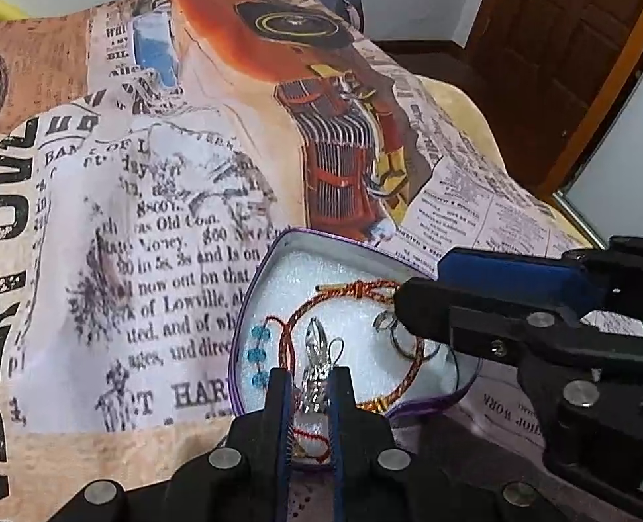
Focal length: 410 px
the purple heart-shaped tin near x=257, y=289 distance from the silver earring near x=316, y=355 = 36 mm
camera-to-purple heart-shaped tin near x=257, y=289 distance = 163 mm
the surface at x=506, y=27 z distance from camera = 1551 mm
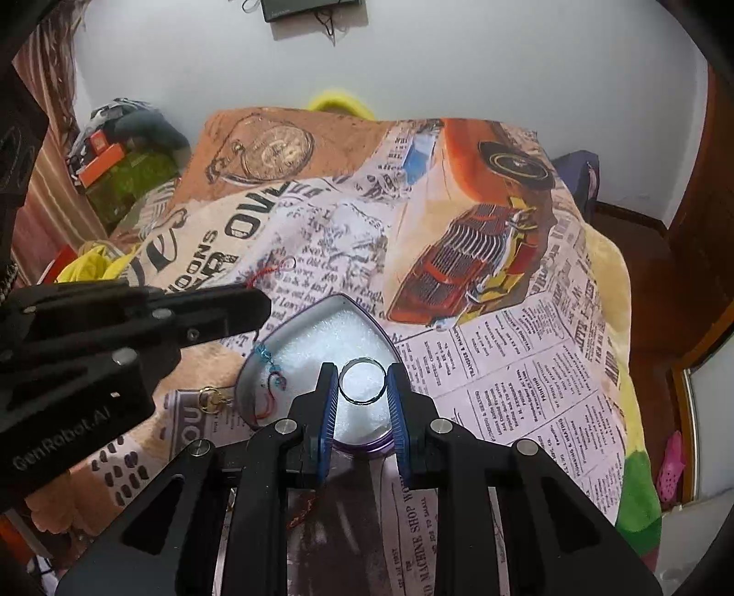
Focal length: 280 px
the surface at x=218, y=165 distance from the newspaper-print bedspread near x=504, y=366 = 536 mm
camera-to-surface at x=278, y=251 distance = 230 mm
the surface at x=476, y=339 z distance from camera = 181 mm
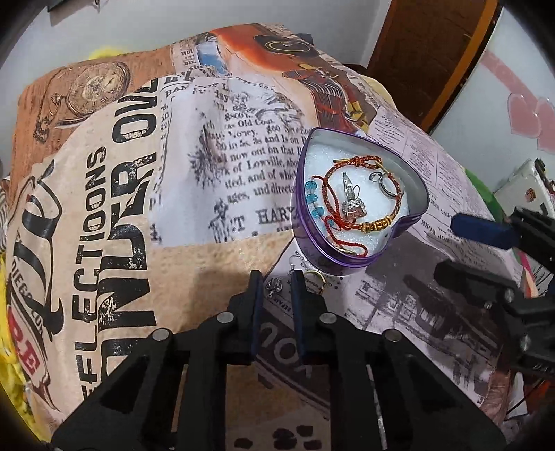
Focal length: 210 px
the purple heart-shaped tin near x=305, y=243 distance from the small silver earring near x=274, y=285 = 32 mm
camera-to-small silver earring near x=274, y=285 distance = 125 mm
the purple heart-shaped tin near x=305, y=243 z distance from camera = 130 mm
